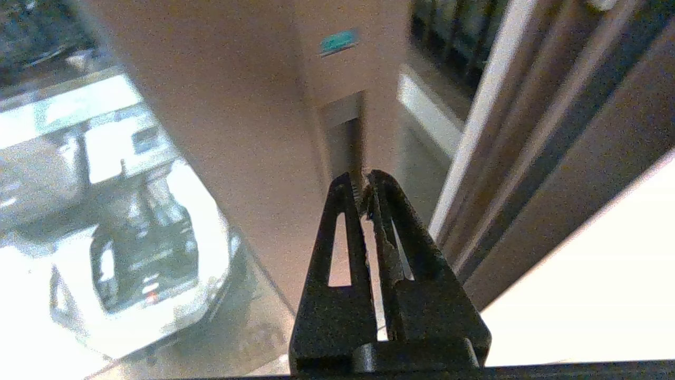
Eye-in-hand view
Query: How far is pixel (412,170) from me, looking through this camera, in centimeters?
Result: 116.5 centimeters.
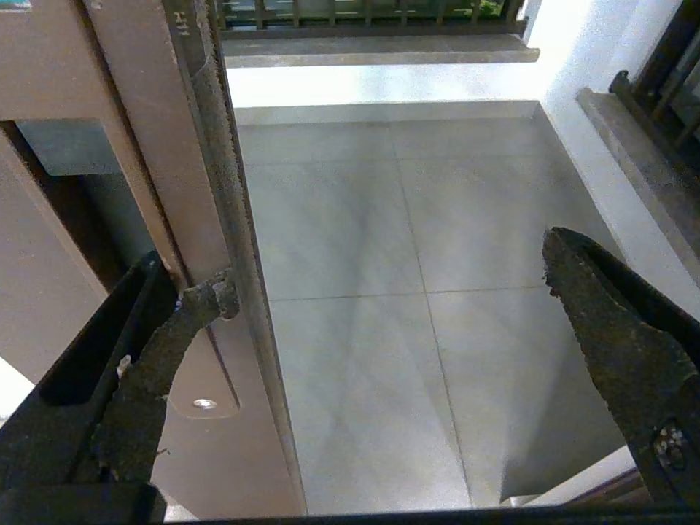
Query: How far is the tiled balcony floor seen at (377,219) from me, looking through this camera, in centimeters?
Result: 123.9 centimeters.
